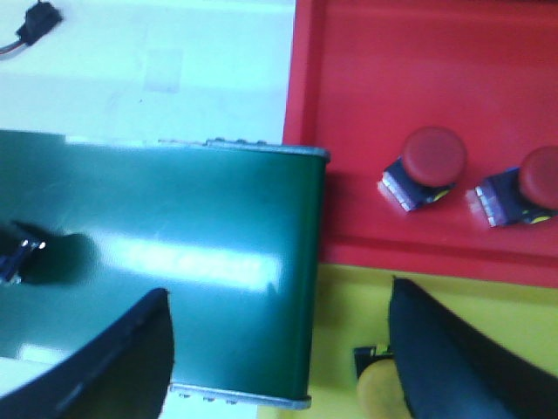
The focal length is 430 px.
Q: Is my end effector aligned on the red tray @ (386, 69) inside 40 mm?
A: no
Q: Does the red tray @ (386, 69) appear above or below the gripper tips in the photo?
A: above
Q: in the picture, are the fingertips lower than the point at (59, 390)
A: no
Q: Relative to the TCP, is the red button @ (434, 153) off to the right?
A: yes
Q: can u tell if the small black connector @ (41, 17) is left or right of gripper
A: left
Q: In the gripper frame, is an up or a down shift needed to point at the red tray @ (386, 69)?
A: up
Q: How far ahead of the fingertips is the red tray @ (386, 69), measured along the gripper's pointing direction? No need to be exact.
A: ~27 cm
